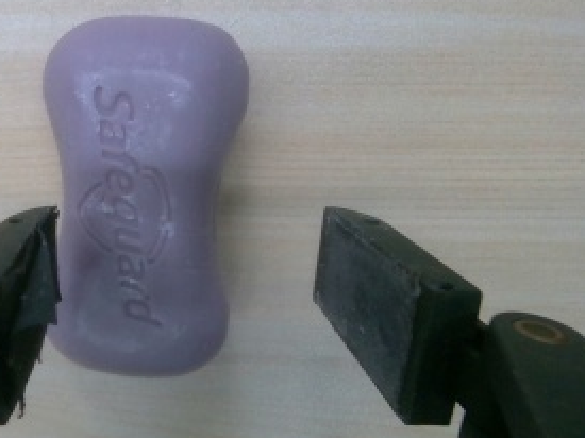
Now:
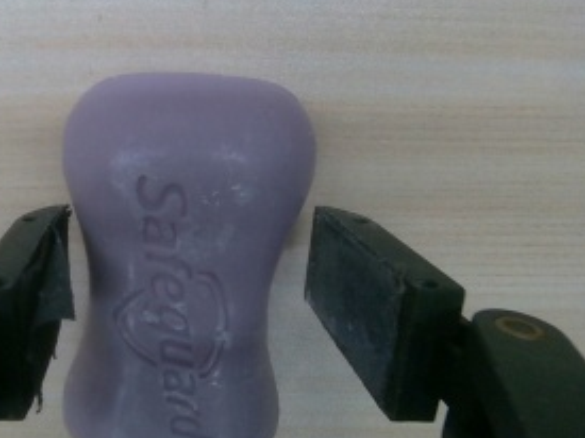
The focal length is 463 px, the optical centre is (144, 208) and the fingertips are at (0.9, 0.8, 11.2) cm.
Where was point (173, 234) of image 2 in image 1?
[123, 135]
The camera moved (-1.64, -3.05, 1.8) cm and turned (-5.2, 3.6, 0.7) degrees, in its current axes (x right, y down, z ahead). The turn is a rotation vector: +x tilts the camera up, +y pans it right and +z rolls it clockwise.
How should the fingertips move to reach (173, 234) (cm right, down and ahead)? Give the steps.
Match in image 1: (123, 135)
Lens distortion: small
With the camera's turn undone = (123, 135) rotated by (5.2, -3.6, -0.7) degrees = (92, 91)
Shift in y = 91 - 234 = -143 px
Pixels from centre = 91 - 208 = -117 px
Depth = (focal length · move down - pixels from centre · move ahead) / shift = (463 · (-3.05) - (-117) · 1.8) / (-143) = (-1412.15 - (-210.6)) / (-143) = -1201.55 / (-143) = 8.4 cm
Right of the camera = (x - centre x) · depth / focal length = (173 - 144) · 8.4 / 463 = 0.5 cm
Down from the camera = (y - centre y) · depth / focal length = (234 - 208) · 8.4 / 463 = 0.5 cm
Offset = (right, down, depth) - fingertips = (0.5, 0.5, 8.4) - (0.9, 0.8, 11.2) = (-0.4, -0.3, -2.8) cm
Would closing now pinch that exact spot? maybe
